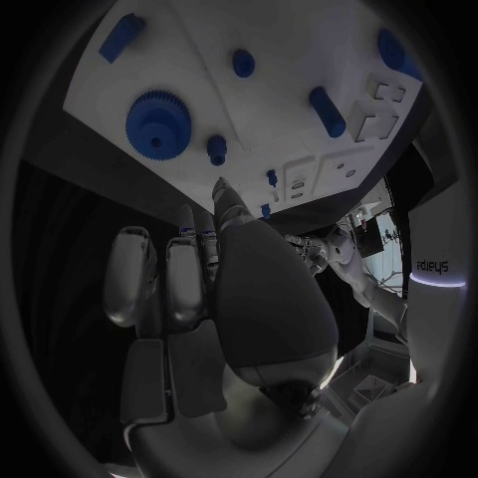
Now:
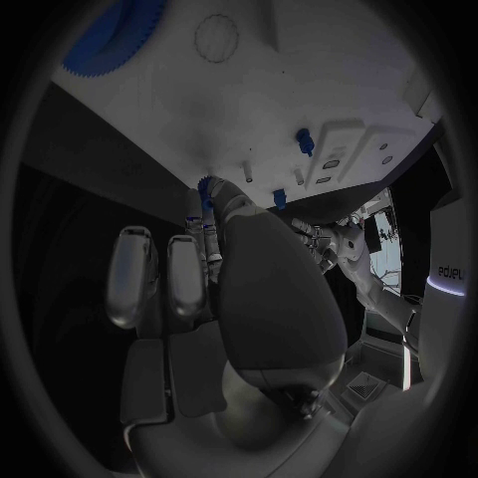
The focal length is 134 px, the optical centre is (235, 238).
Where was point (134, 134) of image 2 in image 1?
[172, 181]
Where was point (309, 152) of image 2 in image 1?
[274, 184]
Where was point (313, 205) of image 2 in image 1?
[298, 213]
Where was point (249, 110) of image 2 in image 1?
[235, 167]
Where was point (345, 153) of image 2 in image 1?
[306, 178]
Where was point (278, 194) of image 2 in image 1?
[264, 208]
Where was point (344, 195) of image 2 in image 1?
[324, 203]
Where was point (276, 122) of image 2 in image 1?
[251, 170]
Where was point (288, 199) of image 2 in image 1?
[272, 211]
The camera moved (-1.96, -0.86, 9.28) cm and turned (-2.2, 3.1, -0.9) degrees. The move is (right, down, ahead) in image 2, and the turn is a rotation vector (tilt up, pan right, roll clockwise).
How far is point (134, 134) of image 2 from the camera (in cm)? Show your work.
In image 1: (172, 181)
Lens distortion: too large to triangulate
Depth by eye ≈ 7.7 cm
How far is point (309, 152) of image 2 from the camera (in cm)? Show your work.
In image 1: (274, 184)
Lens distortion: too large to triangulate
Depth by eye ≈ 10.5 cm
